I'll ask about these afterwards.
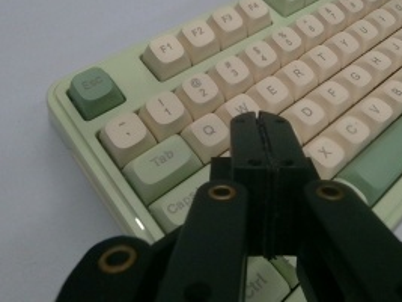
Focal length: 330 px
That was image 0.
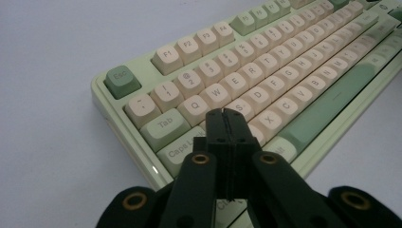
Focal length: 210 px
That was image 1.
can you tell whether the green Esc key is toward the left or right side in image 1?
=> Left
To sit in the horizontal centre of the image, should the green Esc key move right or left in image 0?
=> Right
